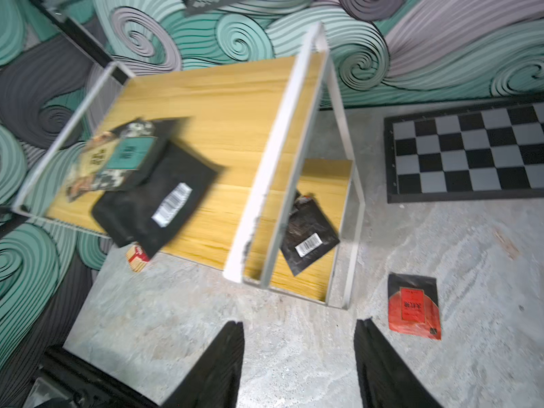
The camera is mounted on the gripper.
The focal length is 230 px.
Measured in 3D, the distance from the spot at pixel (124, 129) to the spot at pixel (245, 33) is 40.1 centimetres.
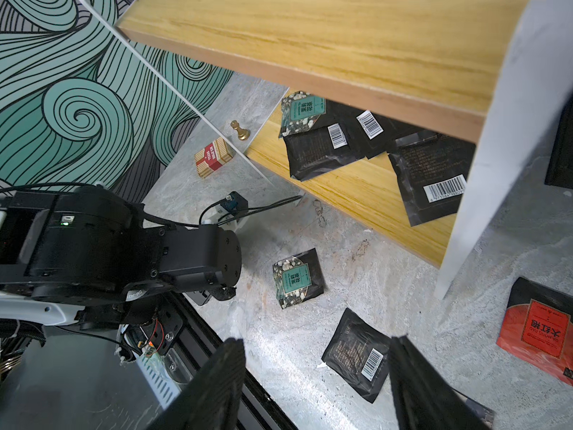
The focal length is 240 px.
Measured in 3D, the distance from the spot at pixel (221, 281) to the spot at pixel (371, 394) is 25.0 centimetres.
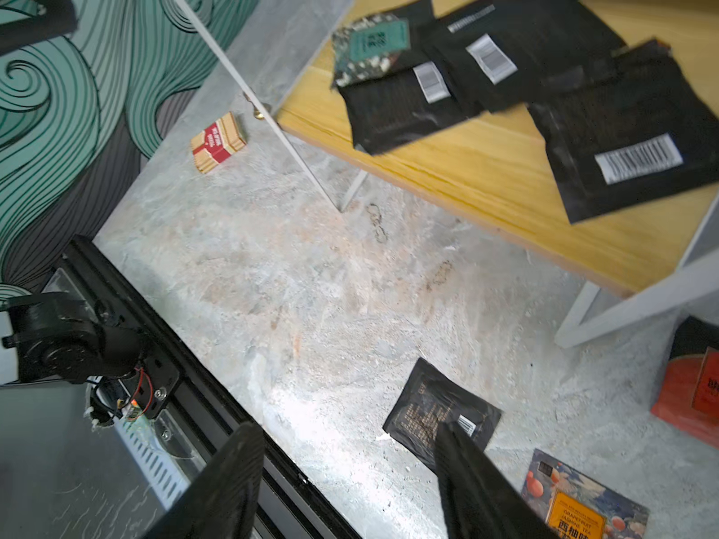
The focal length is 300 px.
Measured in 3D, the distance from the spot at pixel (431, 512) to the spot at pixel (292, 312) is 24.0 centimetres.
